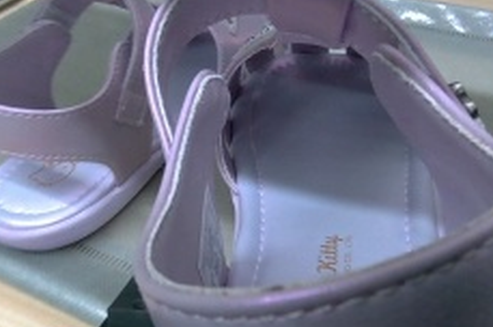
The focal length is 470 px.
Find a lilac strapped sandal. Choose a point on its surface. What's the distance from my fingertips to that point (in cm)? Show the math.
Where the fingertips would meet: at (329, 261), depth ≈ 11.2 cm
Lilac strapped sandal: at (85, 160), depth ≈ 16.2 cm
Forward = object depth − fingertip depth = 16.2 − 11.2 = 5.0 cm
Right of the fingertips ≈ -8.0 cm
Down from the fingertips ≈ -3.2 cm
Distance = √(forward² + right² + down²) = √(5.0² + (-8.0)² + (-3.2)²) = 10.0 cm
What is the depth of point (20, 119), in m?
0.14
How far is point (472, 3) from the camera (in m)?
0.30
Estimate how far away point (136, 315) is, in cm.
7.1
